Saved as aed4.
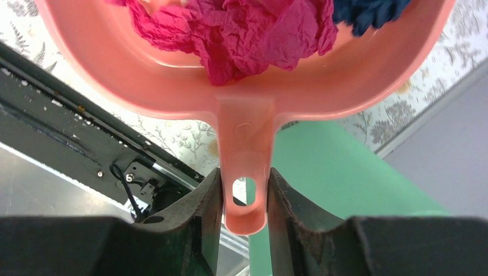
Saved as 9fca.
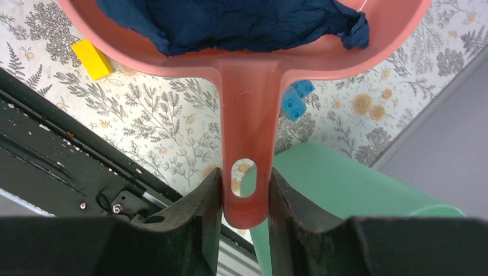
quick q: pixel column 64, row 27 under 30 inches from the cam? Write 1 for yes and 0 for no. 1
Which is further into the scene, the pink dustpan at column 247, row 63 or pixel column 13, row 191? Pixel column 13, row 191.
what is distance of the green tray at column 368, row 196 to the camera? Approx. 10.3 inches.
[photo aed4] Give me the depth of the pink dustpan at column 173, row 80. Approx. 4.5 inches.
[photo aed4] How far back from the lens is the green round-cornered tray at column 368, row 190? Approx. 9.4 inches.
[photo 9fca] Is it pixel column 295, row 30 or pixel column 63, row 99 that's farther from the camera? Pixel column 63, row 99.
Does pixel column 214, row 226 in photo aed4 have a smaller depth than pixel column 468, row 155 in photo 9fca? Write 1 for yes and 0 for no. 1
